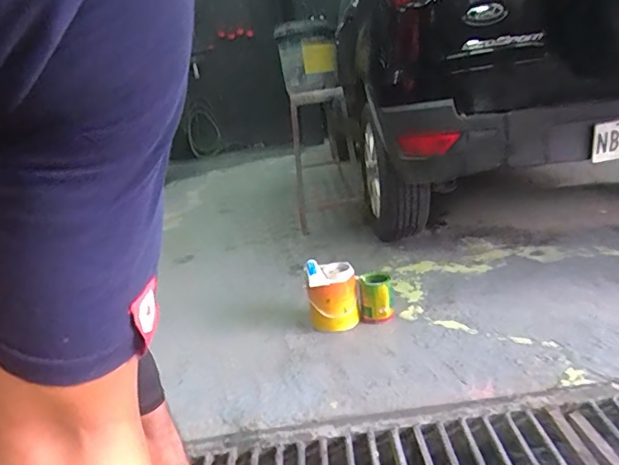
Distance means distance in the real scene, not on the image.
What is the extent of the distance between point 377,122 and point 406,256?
21.77 inches

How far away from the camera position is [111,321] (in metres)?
0.238

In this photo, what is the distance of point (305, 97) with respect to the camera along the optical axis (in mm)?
2316

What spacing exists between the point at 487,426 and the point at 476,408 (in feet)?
0.148

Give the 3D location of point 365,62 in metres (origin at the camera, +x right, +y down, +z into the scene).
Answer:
(0.233, -0.700, 2.034)

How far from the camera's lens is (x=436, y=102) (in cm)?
165.0

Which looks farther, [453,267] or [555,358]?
[453,267]

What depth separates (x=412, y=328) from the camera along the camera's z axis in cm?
145.1

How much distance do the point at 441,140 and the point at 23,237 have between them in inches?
62.77

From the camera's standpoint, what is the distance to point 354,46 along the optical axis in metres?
2.245

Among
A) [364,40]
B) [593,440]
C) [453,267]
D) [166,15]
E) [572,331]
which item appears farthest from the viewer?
[364,40]

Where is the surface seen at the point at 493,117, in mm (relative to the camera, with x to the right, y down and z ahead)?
(584, -365, 1547)

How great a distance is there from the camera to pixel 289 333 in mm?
1541

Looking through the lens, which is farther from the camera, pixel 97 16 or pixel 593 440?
pixel 593 440

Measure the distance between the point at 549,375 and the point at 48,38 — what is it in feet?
4.131

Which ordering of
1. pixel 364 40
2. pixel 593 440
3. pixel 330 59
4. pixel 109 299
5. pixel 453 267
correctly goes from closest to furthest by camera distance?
pixel 109 299
pixel 593 440
pixel 453 267
pixel 364 40
pixel 330 59

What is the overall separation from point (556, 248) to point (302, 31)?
144.6 centimetres

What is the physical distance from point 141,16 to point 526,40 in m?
1.600

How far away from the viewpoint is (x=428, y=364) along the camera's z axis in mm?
1272

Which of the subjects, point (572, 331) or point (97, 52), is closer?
point (97, 52)

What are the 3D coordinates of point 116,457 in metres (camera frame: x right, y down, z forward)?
(-0.102, 0.119, 0.266)

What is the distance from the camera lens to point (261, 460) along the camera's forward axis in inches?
42.00

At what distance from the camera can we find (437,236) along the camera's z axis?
2.127 meters
